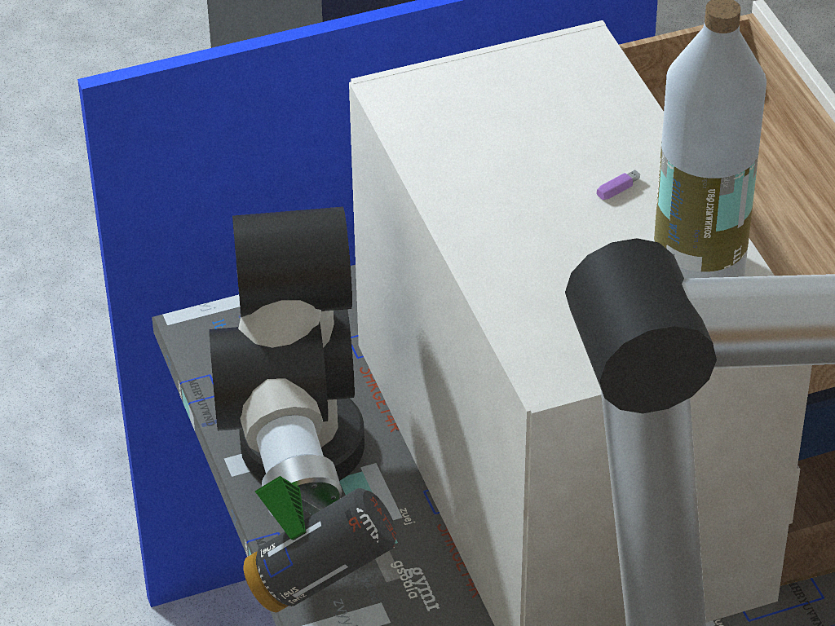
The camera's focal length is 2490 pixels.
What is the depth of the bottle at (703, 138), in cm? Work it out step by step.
True size ≈ 8.6 cm
Edges: (662, 135), (759, 143)
Apparent size = √((759 − 662)² + (143 − 135)²) = 97 px
Depth = focal length × true size / apparent size = 2490 × 8.6 / 97 = 220.8 cm
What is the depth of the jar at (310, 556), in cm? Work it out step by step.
True size ≈ 15.2 cm
Edges: (251, 591), (387, 511)
Apparent size = √((387 − 251)² + (591 − 511)²) = 158 px
Depth = focal length × true size / apparent size = 2490 × 15.2 / 158 = 239.5 cm
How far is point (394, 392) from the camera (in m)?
2.718
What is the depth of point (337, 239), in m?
2.460
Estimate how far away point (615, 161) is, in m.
2.471
